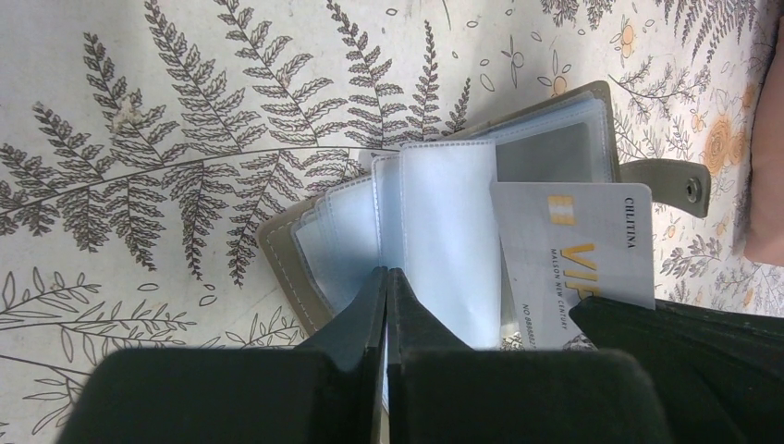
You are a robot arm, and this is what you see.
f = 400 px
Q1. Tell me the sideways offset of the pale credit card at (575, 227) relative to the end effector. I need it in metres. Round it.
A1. right 0.06

